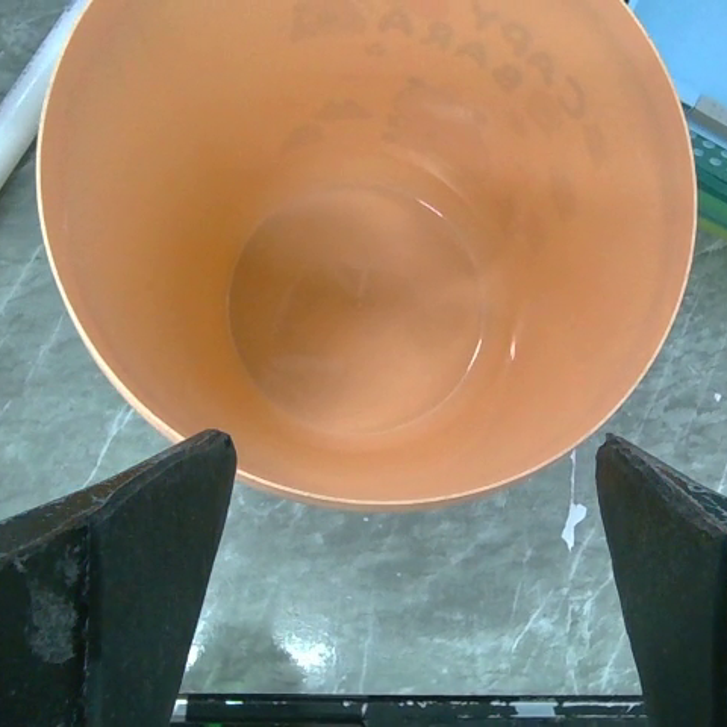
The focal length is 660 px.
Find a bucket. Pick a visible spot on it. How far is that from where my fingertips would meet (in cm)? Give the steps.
Where the fingertips would meet: pixel (412, 444), depth ≈ 14.9 cm
Bucket: pixel (367, 185), depth ≈ 47.5 cm
Ahead = object depth - fingertip depth = 47.5 - 14.9 = 32.6 cm
Right of the fingertips ≈ -4.6 cm
Down from the fingertips ≈ -15.0 cm
Straight-line distance = √(ahead² + right² + down²) = √(32.6² + (-4.6)² + (-15.0)²) = 36.2 cm
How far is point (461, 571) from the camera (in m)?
0.463
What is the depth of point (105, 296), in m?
0.234
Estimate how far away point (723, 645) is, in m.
0.082
